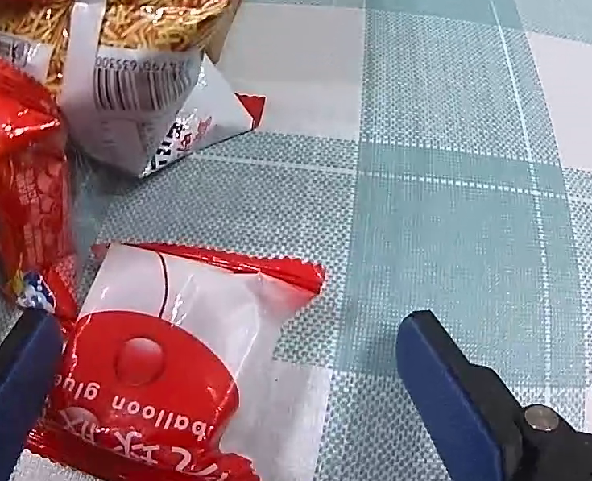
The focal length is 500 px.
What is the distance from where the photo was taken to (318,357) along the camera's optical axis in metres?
0.159

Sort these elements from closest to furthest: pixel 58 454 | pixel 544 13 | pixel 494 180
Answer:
pixel 58 454
pixel 494 180
pixel 544 13

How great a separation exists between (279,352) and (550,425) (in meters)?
0.098

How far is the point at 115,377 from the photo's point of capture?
0.404ft

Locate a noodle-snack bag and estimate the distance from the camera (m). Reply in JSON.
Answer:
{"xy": [93, 21], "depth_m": 0.125}

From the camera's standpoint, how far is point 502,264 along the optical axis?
6.82 inches

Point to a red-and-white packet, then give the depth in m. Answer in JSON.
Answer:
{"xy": [181, 375], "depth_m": 0.127}

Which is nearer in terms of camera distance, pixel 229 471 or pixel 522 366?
pixel 229 471

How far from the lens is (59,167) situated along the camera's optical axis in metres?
0.132

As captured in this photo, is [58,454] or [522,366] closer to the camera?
[58,454]

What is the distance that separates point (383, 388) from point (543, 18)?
0.227 metres

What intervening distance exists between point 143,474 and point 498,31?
0.849ft

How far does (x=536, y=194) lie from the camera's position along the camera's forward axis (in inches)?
7.37

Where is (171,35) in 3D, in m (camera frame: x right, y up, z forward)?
(-0.032, 0.054, 0.120)

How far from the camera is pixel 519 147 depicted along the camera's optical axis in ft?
0.651

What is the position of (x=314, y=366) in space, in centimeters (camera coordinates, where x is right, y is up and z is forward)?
(0.7, -4.1, 15.8)

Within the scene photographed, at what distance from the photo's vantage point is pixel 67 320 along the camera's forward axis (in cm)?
15.9

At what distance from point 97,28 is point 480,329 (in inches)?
6.18

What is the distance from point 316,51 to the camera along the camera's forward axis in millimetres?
227
